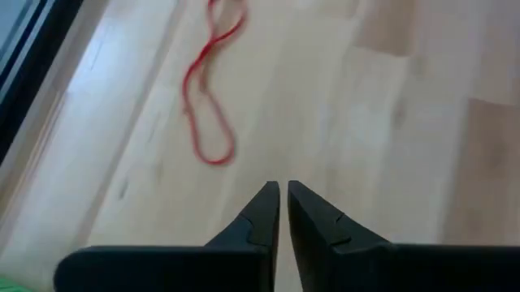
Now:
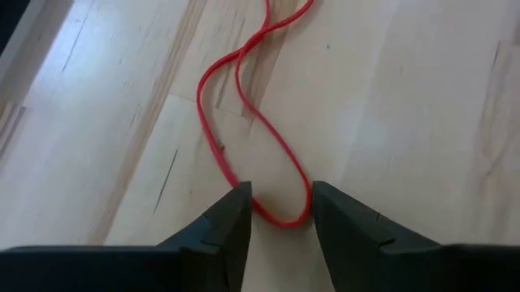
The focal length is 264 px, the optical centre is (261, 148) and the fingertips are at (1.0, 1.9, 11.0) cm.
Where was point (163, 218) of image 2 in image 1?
[147, 163]
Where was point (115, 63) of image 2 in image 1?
[124, 63]
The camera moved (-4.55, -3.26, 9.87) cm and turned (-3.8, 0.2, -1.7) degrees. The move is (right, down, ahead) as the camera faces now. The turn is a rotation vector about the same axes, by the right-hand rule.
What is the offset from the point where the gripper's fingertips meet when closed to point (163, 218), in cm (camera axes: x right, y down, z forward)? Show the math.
Match in image 1: (147, 163)
Lens distortion: small
Corrected for the turn = (147, 163) rotated by (3.8, -0.2, 1.7) degrees = (146, 142)
Disparity in y = 142 − 218 = -76 px
Pixels from centre = 142 − 148 = -6 px
Depth = (focal length × move down − pixels from centre × move ahead) / disparity = (264 × (-3.26) − (-6) × 9.87) / (-76) = (-860.64 − (-59.22)) / (-76) = -801.42 / (-76) = 10.5 cm
Right of the camera = (x − centre x) × depth / focal length = (163 − 261) × 10.5 / 264 = -3.9 cm
Down from the camera = (y − centre y) × depth / focal length = (218 − 148) × 10.5 / 264 = 2.8 cm
Offset = (right, down, depth) − fingertips = (-3.9, 2.8, 10.5) − (1.0, 1.9, 11.0) = (-4.9, 0.9, -0.5) cm
Would closing now pinch that exact spot? maybe
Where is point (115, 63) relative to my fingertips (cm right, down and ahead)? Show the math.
Match in image 1: (124, 63)
Lens distortion: too large to triangulate
Estimated depth ≈ 10.9 cm
Right of the camera = (x − centre x) × depth / focal length = (115 − 261) × 10.9 / 264 = -6.0 cm
Down from the camera = (y − centre y) × depth / focal length = (63 − 148) × 10.9 / 264 = -3.5 cm
Offset = (right, down, depth) − fingertips = (-6.0, -3.5, 10.9) − (1.0, 1.9, 11.0) = (-7.0, -5.4, -0.1) cm
Would closing now pinch that exact spot? no
